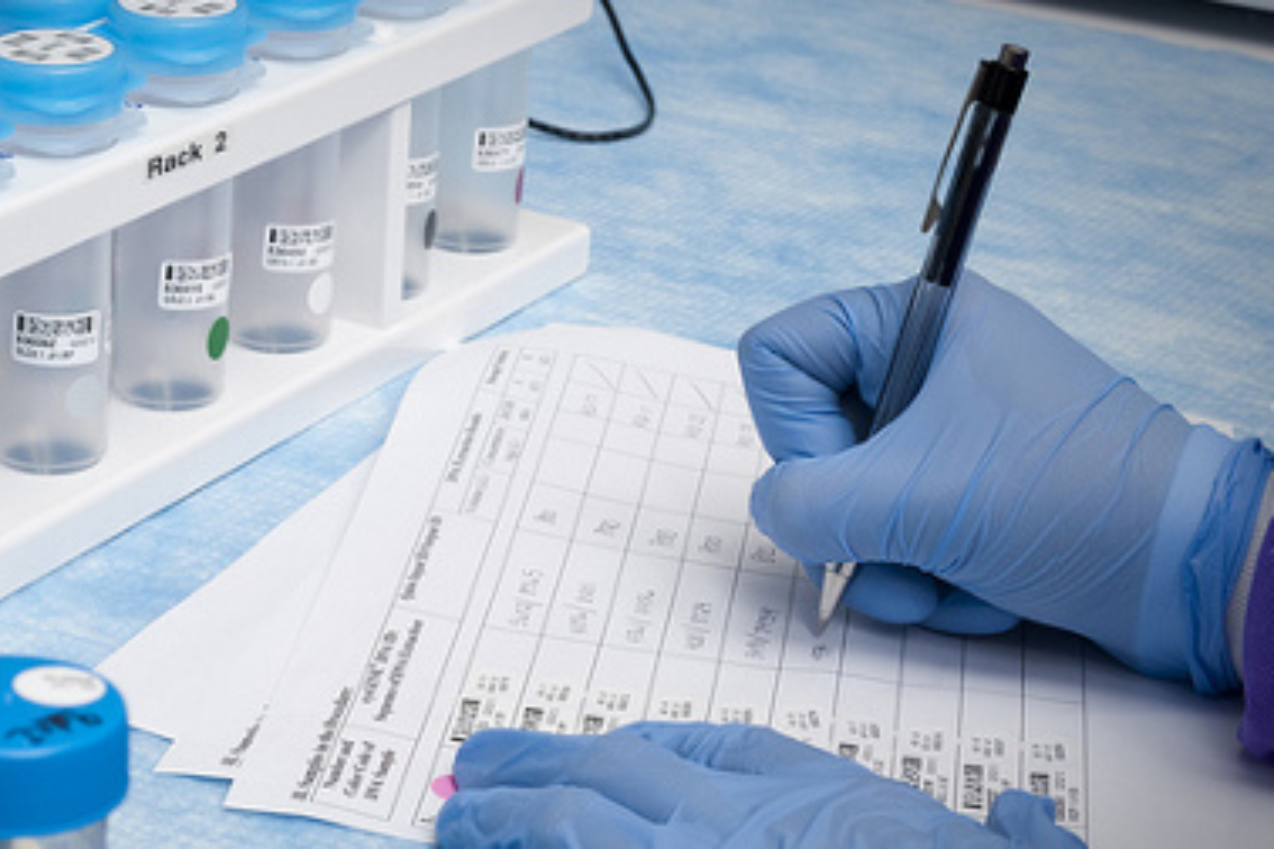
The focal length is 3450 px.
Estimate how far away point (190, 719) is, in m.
0.752
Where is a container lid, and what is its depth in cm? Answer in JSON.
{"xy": [18, 739], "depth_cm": 55.7}
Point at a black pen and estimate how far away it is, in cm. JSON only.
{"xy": [942, 254], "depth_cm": 75.6}
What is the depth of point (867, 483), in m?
0.765
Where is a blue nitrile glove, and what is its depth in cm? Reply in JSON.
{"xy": [1002, 483], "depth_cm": 76.5}
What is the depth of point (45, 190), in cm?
78.5
